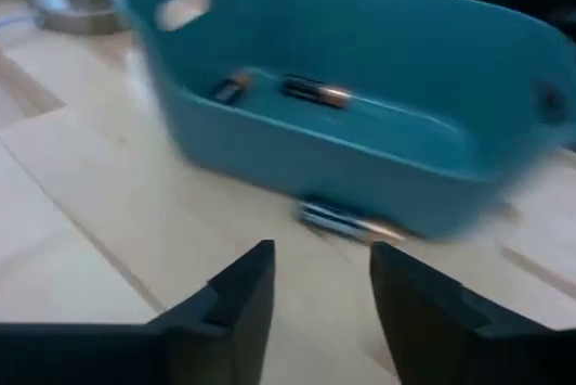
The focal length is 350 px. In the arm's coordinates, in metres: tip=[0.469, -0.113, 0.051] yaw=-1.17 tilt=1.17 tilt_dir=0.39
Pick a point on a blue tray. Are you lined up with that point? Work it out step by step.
Blue tray: pixel (375, 124)
Spot straight below the gripper: (313, 327)
Error right in the picture ~ 0.050 m
Error up in the picture ~ 0.146 m
Picture right, in the arm's axes = (cos(yaw), sin(yaw)) = (cos(-1.17), sin(-1.17)) = (0.390, -0.921)
Picture up, in the arm's axes = (-sin(yaw), cos(yaw)) = (0.921, 0.390)
Move = error right * picture right + error up * picture up = 0.050 * (0.390, -0.921) + 0.146 * (0.921, 0.390) = (0.154, 0.011) m
Target = tip + move = (0.469, -0.113) + (0.154, 0.011) = (0.623, -0.102) m
Distance to move = sqrt(0.154**2 + 0.011**2) = 0.154 m
Lined up (within 0.02 m)? 0.154 >= 0.02, so no
